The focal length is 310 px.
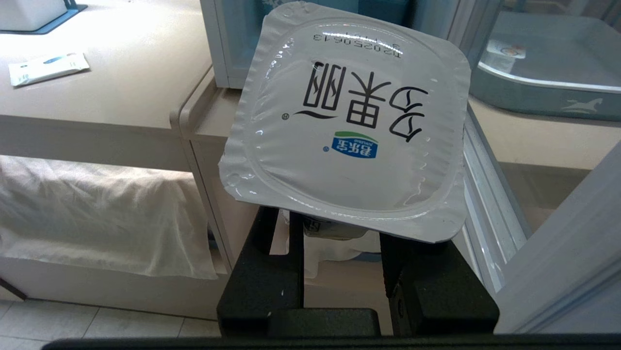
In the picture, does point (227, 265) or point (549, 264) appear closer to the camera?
point (549, 264)

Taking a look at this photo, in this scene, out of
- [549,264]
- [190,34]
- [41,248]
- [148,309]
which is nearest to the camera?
[549,264]

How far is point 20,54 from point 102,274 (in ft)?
1.965

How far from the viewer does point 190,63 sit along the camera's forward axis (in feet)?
2.054

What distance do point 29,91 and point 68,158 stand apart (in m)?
0.129

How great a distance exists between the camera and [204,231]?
0.842 meters

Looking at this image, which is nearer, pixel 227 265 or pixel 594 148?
pixel 594 148

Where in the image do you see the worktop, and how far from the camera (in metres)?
(122,97), 0.536 metres

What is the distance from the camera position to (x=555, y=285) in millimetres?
184

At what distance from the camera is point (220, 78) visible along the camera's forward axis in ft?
1.722

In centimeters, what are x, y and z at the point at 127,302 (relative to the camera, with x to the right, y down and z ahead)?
(-63.1, 43.6, 107.8)

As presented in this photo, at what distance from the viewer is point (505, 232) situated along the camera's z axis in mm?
275

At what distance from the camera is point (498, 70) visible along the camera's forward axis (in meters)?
0.567

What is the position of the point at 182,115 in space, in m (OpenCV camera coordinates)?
(-0.192, -0.089, 0.470)

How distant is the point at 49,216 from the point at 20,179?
0.387ft

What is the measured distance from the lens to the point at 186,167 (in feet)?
1.808

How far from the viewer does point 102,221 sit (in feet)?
2.773

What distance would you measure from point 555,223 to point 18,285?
1.475 m
